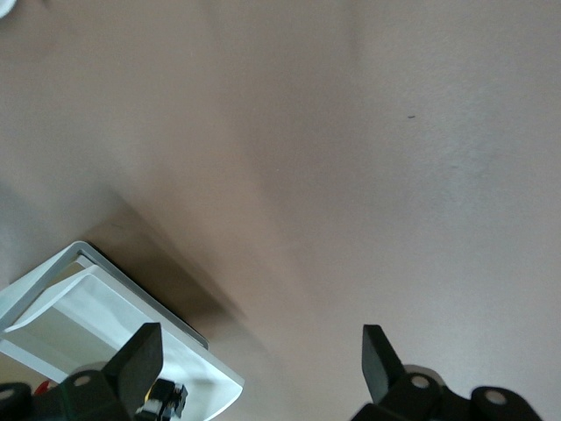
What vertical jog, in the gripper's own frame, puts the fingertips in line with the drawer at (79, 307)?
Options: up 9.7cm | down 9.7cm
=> down 9.7cm
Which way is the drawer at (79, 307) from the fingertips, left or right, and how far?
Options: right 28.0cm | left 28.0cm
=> left 28.0cm
